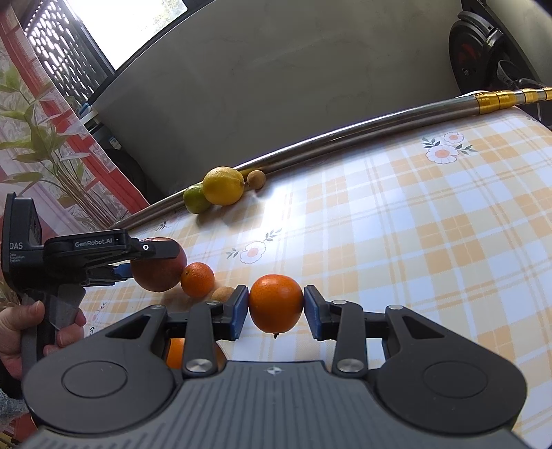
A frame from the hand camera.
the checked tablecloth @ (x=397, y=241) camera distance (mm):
198
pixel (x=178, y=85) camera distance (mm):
1217
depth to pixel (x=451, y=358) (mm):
49
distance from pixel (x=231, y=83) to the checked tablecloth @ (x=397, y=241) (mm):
1299
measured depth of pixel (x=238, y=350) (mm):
199
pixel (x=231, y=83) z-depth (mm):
1190
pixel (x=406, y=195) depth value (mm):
225
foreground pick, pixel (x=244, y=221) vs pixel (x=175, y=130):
pixel (x=244, y=221)
